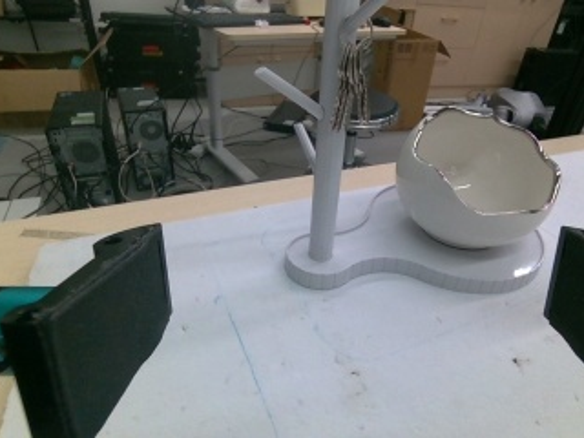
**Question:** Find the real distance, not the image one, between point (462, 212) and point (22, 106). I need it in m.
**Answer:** 2.47 meters.

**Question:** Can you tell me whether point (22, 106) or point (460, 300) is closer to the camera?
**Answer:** Point (460, 300).

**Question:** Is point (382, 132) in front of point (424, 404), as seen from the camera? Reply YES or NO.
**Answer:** NO.

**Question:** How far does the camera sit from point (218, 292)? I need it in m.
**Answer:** 0.31 meters.

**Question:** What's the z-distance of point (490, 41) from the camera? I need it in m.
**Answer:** 2.76 meters.

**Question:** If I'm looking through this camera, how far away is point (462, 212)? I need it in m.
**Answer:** 0.30 meters.

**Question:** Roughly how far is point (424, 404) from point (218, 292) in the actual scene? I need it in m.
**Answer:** 0.17 meters.

